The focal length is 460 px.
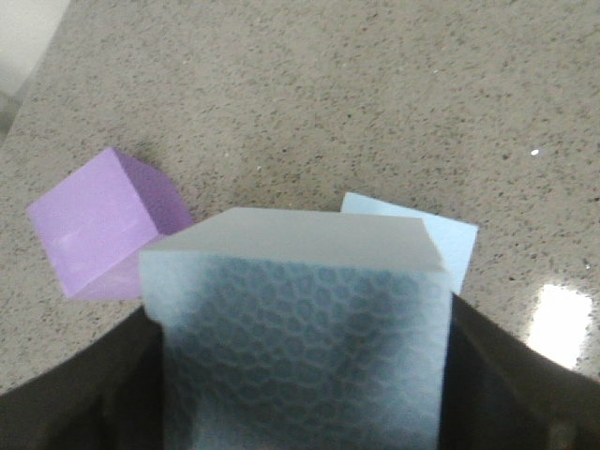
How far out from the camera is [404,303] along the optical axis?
82mm

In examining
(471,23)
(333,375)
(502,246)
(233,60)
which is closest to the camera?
(333,375)

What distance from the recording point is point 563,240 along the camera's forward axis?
24.5 centimetres

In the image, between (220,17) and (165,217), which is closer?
(165,217)

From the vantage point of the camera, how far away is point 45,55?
0.355 m

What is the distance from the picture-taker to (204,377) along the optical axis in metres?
0.090

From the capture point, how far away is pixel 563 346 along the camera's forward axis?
0.769ft

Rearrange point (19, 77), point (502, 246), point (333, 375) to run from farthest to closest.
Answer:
1. point (19, 77)
2. point (502, 246)
3. point (333, 375)

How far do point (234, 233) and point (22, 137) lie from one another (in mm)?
312

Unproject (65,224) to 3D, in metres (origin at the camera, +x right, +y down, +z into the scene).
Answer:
(-0.126, 0.011, 0.247)

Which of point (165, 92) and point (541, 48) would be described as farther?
point (165, 92)

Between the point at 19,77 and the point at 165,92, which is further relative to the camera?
the point at 19,77

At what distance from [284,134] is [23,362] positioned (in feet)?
0.740

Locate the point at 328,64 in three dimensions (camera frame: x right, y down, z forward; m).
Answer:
(0.018, -0.090, 0.298)

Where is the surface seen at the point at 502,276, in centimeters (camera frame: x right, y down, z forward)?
(10.8, 3.9, 24.8)

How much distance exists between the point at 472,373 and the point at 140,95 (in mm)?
304

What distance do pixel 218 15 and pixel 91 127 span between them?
0.395 ft

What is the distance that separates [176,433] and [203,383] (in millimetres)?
13

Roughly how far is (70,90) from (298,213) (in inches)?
11.11

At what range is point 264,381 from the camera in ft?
0.288

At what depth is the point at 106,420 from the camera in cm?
6.9

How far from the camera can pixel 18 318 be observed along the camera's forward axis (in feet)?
1.018

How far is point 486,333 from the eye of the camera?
0.287 feet
